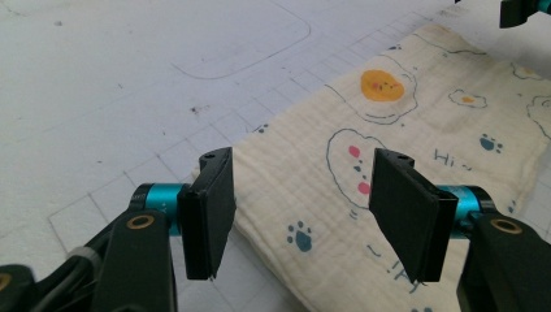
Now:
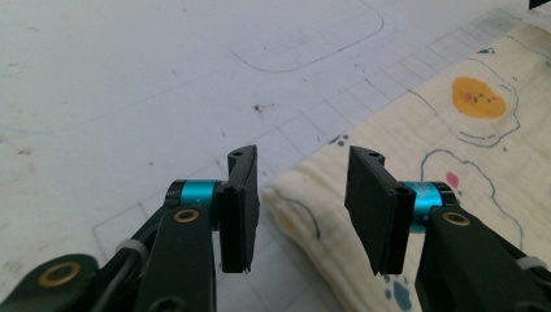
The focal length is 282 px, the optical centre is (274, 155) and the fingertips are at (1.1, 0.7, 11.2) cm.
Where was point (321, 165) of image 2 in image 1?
[242, 149]
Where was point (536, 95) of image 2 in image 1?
[433, 80]
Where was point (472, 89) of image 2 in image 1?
[378, 79]
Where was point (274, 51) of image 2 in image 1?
[211, 61]
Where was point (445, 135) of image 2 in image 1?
[351, 117]
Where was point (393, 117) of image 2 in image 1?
[307, 106]
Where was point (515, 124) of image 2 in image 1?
[413, 104]
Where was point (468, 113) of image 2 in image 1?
[374, 99]
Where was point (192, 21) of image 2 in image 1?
[137, 41]
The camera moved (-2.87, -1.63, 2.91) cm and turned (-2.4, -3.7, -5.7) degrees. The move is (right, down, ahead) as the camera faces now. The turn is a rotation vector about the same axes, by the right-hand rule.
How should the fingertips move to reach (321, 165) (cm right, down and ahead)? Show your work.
In image 1: (242, 149)
Lens distortion: small
Corrected for the turn = (242, 149) rotated by (2.4, 3.7, 5.7) degrees = (262, 135)
Shift in x = 262 - 321 = -59 px
Pixels from centre = 262 - 274 = -12 px
Depth = (focal length * move right - pixels from centre * move ahead) / shift = (282 * (-2.87) - (-12) * 2.91) / (-59) = (-809.34 - (-34.92)) / (-59) = -774.42 / (-59) = 13.1 cm
Right of the camera = (x - centre x) * depth / focal length = (321 - 274) * 13.1 / 282 = 2.2 cm
Down from the camera = (y - centre y) * depth / focal length = (165 - 155) * 13.1 / 282 = 0.5 cm
Offset = (right, down, depth) - fingertips = (2.2, 0.5, 13.1) - (1.1, 0.7, 11.2) = (1.1, -0.2, 1.9) cm
Would the fingertips close on that exact spot? no
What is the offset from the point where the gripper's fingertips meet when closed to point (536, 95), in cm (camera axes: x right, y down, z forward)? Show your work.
In image 1: (433, 80)
Lens distortion: small
Corrected for the turn = (433, 80) rotated by (2.4, 3.7, 5.7) degrees = (468, 82)
Shift in x = 468 - 536 = -68 px
Pixels from centre = 468 - 274 = 194 px
Depth = (focal length * move right - pixels from centre * move ahead) / shift = (282 * (-2.87) - 194 * 2.91) / (-68) = (-809.34 - 564.54) / (-68) = -1373.88 / (-68) = 20.2 cm
Right of the camera = (x - centre x) * depth / focal length = (536 - 274) * 20.2 / 282 = 18.8 cm
Down from the camera = (y - centre y) * depth / focal length = (95 - 155) * 20.2 / 282 = -4.3 cm
Offset = (right, down, depth) - fingertips = (18.8, -4.3, 20.2) - (1.1, 0.7, 11.2) = (17.7, -5.0, 9.0) cm
Would the fingertips close on that exact spot? no
